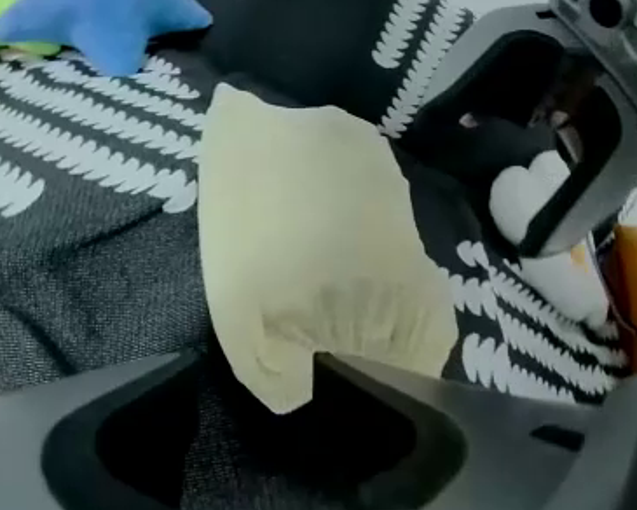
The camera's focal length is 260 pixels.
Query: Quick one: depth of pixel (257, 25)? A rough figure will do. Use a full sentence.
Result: Pixel (257, 25) appears at a camera distance of 36 centimeters.
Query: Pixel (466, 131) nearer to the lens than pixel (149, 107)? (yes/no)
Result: no
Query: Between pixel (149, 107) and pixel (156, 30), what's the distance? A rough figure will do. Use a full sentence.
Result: The actual distance between pixel (149, 107) and pixel (156, 30) is close to 20 centimeters.
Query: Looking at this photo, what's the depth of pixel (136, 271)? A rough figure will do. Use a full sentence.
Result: From where the picture was taken, pixel (136, 271) is about 15 centimeters away.
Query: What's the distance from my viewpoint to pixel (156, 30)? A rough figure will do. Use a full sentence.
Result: By my estimate, pixel (156, 30) is 29 centimeters from the camera.
